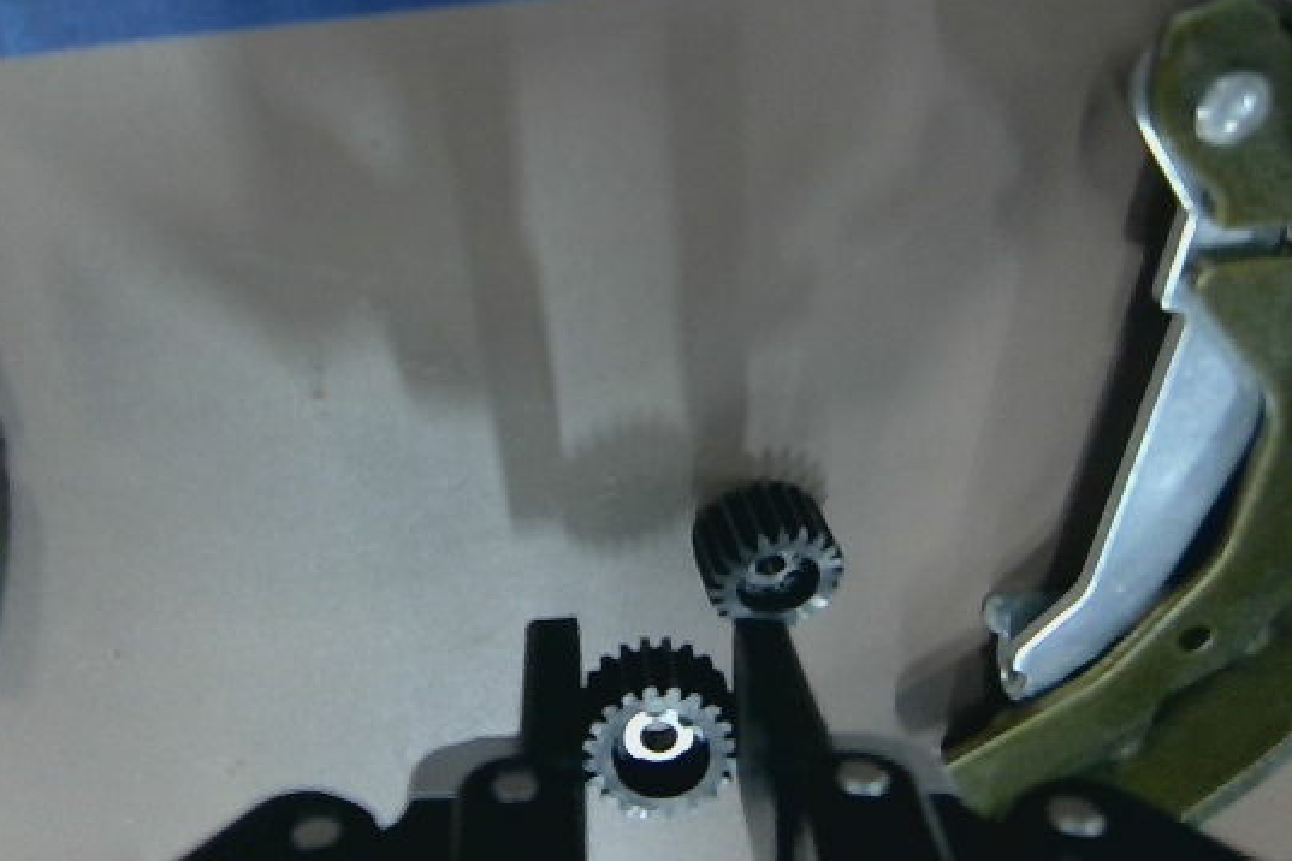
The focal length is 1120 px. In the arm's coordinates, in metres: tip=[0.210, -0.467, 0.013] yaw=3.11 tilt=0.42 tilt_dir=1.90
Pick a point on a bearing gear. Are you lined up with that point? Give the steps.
Bearing gear: at (653, 746)
Where the gripper would land: (656, 688)
Error right in the picture ≈ -0.002 m
Error up in the picture ≈ -0.004 m
Picture right, in the arm's axes = (cos(yaw), sin(yaw)) = (cos(3.11), sin(3.11)) = (-1.000, 0.032)
Picture up, in the arm's axes = (-sin(yaw), cos(yaw)) = (-0.032, -1.000)
Move = error right × picture right + error up × picture up = -0.002 × (-1.000, 0.032) + (-0.004) × (-0.032, -1.000) = (0.002, 0.004) m
Target = tip + move = (0.210, -0.467) + (0.002, 0.004) = (0.212, -0.463) m
Length of the move = √(0.002² + 0.004²) = 0.004 m
Lined up (within 0.02 m)? 0.004 < 0.02, so yes
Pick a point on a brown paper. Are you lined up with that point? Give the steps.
Brown paper: at (395, 186)
Where the gripper would land: (656, 688)
Error right in the picture ≈ -0.029 m
Error up in the picture ≈ 0.073 m
Picture right, in the arm's axes = (cos(yaw), sin(yaw)) = (cos(3.11), sin(3.11)) = (-1.000, 0.032)
Picture up, in the arm's axes = (-sin(yaw), cos(yaw)) = (-0.032, -1.000)
Move = error right × picture right + error up × picture up = -0.029 × (-1.000, 0.032) + 0.073 × (-0.032, -1.000) = (0.027, -0.074) m
Target = tip + move = (0.210, -0.467) + (0.027, -0.074) = (0.237, -0.541) m
Length of the move = √(0.027² + (-0.074)²) = 0.079 m
Lined up (within 0.02 m)? 0.079 ≥ 0.02, so no
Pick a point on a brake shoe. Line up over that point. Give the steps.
Brake shoe: at (1213, 429)
Where the gripper would land: (656, 688)
Error right in the picture ≈ 0.086 m
Error up in the picture ≈ 0.028 m
Picture right, in the arm's axes = (cos(yaw), sin(yaw)) = (cos(3.11), sin(3.11)) = (-1.000, 0.032)
Picture up, in the arm's axes = (-sin(yaw), cos(yaw)) = (-0.032, -1.000)
Move = error right × picture right + error up × picture up = 0.086 × (-1.000, 0.032) + 0.028 × (-0.032, -1.000) = (-0.087, -0.025) m
Target = tip + move = (0.210, -0.467) + (-0.087, -0.025) = (0.123, -0.492) m
Length of the move = √((-0.087)² + (-0.025)²) = 0.091 m
Lined up before the move (within 0.02 m)? 0.091 ≥ 0.02, so no
